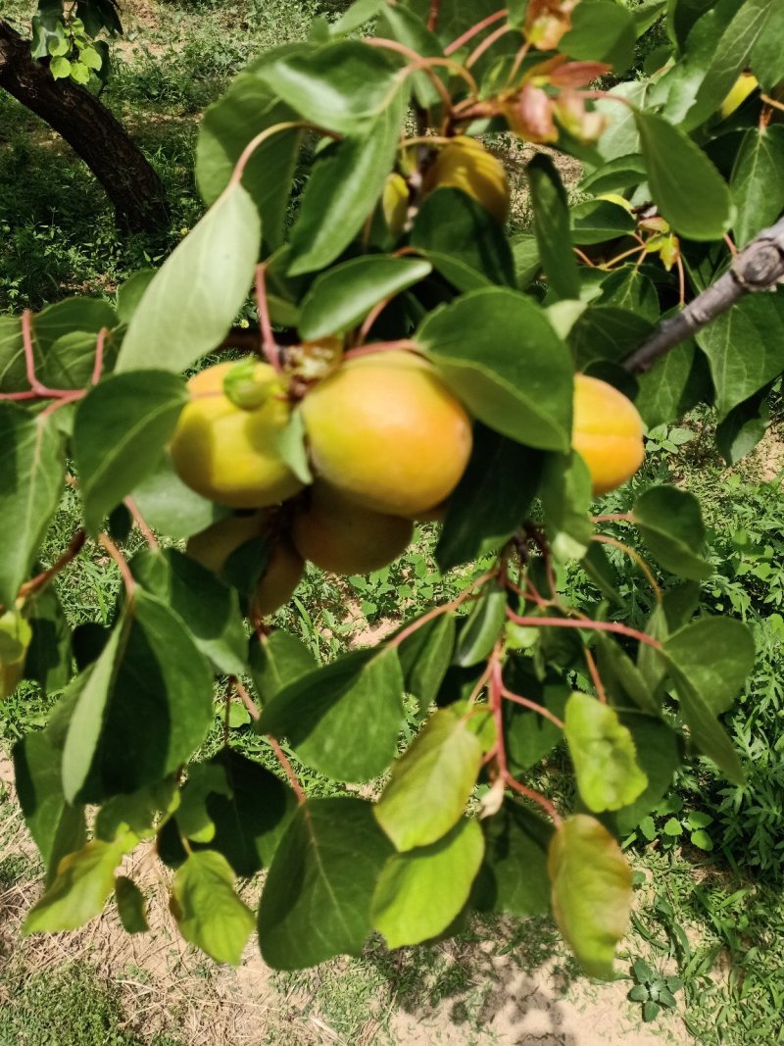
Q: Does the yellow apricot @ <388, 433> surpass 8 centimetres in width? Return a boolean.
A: false
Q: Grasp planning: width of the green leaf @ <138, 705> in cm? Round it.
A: 4 centimetres
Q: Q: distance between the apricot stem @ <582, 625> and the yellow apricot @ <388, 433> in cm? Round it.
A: 11 centimetres
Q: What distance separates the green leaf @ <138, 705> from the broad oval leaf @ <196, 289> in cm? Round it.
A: 12 centimetres
